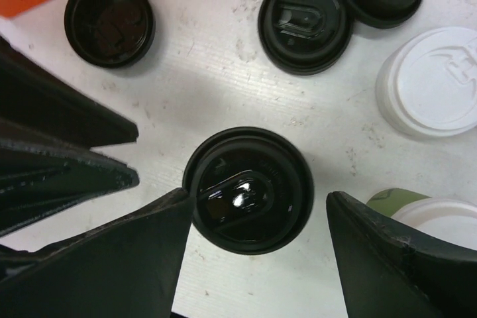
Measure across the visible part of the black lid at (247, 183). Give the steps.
Physical span ≈ 8.4 cm
Opposite edges: (232, 129), (267, 252)
Span in the image = sqrt((267 - 232)^2 + (252 - 129)^2) = 128 px
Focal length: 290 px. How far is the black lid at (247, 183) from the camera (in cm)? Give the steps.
Depth = focal length * physical span / span in the image = 290 * 8.4 / 128 = 19.0 cm
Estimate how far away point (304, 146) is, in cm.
29.6
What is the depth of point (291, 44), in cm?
25.8
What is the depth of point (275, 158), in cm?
17.9
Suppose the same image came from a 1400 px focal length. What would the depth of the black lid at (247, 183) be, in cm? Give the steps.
Depth = focal length * physical span / span in the image = 1400 * 8.4 / 128 = 91.9 cm
